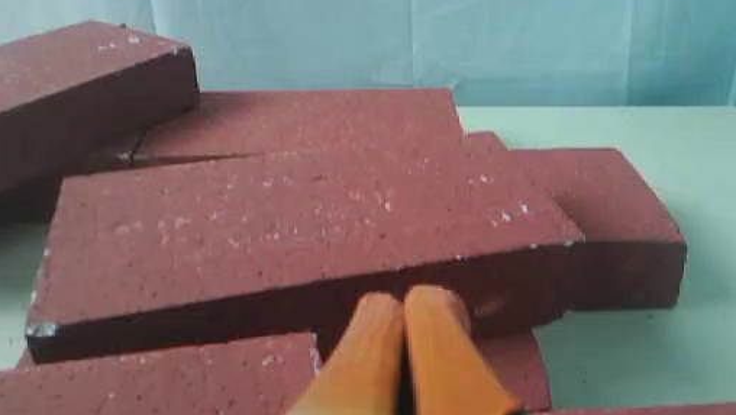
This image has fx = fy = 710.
**Question:** Is the tilted brick located at (299, 221) on the gripper's line, within 4.2 centimeters?
**Answer:** No

**Question:** Give the depth of the tilted brick located at (299, 221) relative to the camera. [cm]
**Answer:** 34.3

